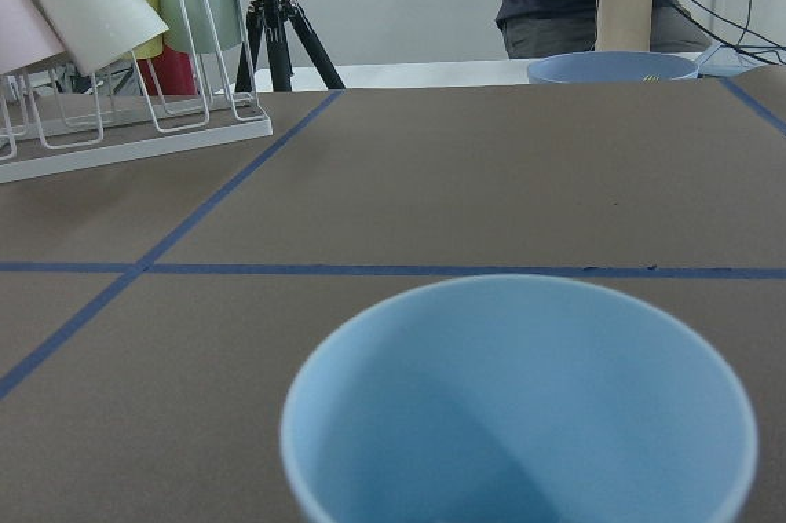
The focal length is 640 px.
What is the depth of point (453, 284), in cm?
13.5
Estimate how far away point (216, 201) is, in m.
0.428
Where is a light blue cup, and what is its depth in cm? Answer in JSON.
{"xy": [530, 405], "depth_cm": 14.8}
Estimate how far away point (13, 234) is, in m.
0.399
